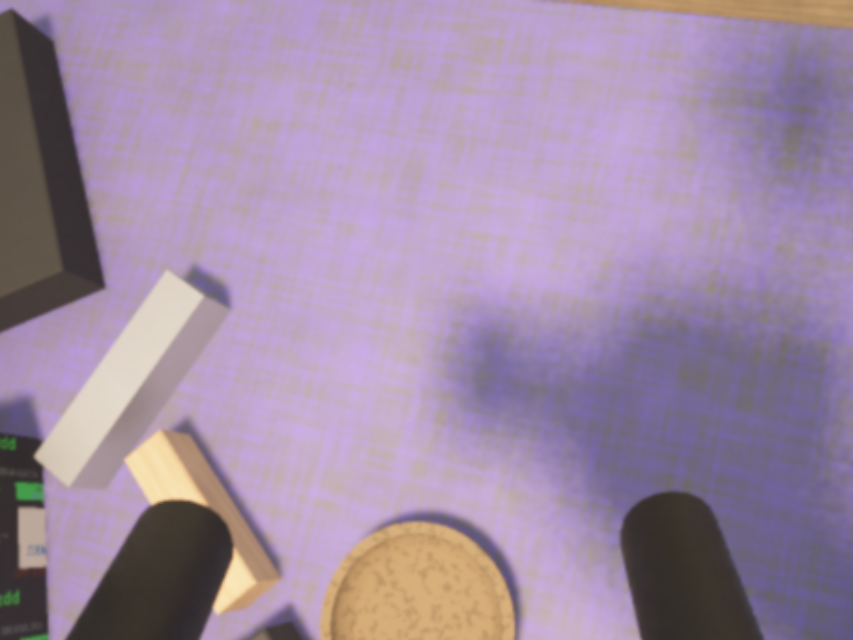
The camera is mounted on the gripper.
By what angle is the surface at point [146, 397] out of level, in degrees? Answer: 89 degrees
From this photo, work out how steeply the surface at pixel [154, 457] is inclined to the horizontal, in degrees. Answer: 0 degrees
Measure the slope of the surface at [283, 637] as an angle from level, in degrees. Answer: 90 degrees
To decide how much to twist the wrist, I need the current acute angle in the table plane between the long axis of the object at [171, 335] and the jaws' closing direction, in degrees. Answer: 54 degrees
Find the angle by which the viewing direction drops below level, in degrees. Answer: 69 degrees
